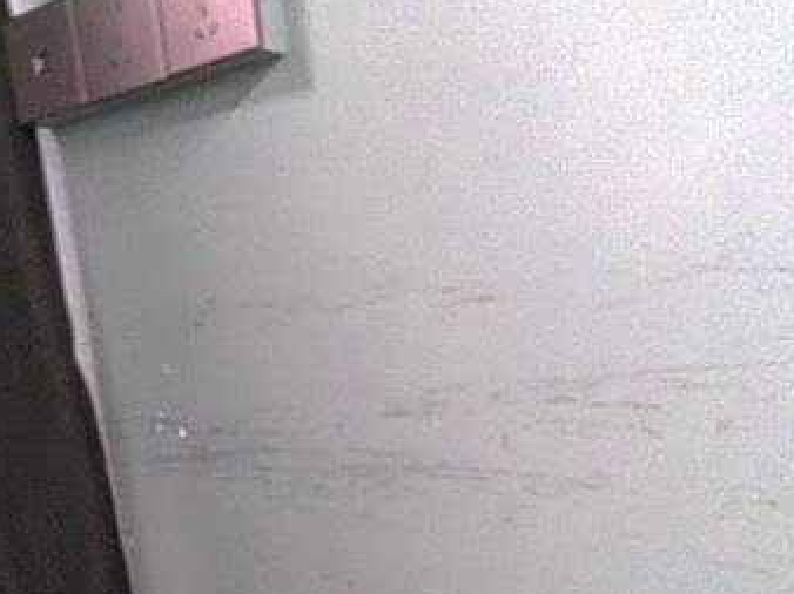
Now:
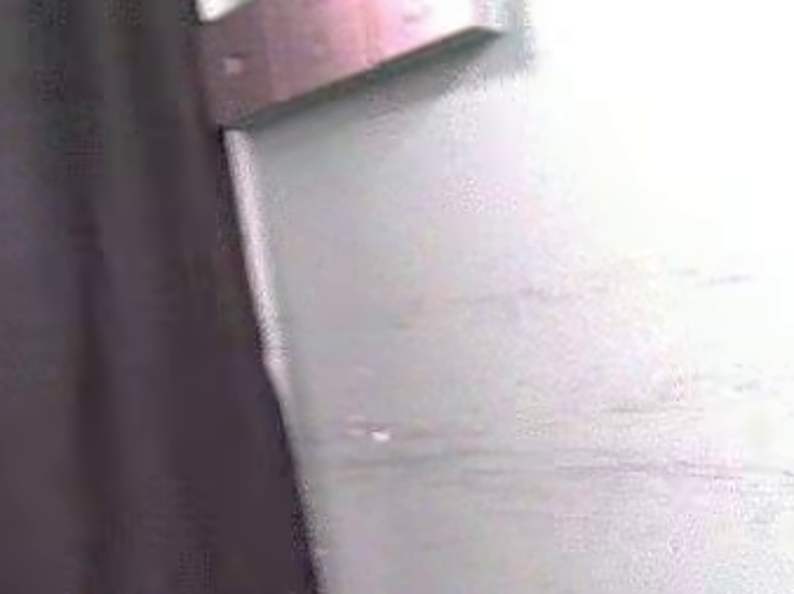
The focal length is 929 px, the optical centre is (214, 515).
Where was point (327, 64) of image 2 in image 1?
[126, 71]
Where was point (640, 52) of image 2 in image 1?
[403, 82]
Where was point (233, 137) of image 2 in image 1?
[41, 134]
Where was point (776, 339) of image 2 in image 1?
[519, 352]
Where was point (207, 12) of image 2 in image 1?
[15, 10]
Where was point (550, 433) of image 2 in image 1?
[332, 433]
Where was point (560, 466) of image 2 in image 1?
[340, 465]
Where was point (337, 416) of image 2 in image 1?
[142, 413]
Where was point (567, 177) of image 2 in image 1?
[343, 193]
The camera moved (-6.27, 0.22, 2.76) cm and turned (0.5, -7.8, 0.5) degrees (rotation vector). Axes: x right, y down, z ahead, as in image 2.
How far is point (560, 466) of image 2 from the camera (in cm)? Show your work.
In image 1: (340, 465)
Lens distortion: small
Corrected for the turn = (340, 465) rotated by (-0.5, 7.8, -0.5) degrees = (472, 470)
Disparity in x = 472 − 560 = -88 px
Pixels from centre = 472 − 214 = 258 px
Depth = (focal length × move right − pixels from centre × move ahead) / disparity = (929 × (-6.27) − 258 × 2.76) / (-88) = (-5824.83 − 712.08) / (-88) = -6536.91 / (-88) = 74.3 cm
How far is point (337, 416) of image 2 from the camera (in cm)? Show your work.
In image 1: (142, 413)
Lens distortion: small
Corrected for the turn = (142, 413) rotated by (-0.5, 7.8, -0.5) degrees = (268, 421)
Disparity in x = 268 − 337 = -69 px
Pixels from centre = 268 − 214 = 54 px
Depth = (focal length × move right − pixels from centre × move ahead) / disparity = (929 × (-6.27) − 54 × 2.76) / (-69) = (-5824.83 − 149.04) / (-69) = -5973.87 / (-69) = 86.6 cm
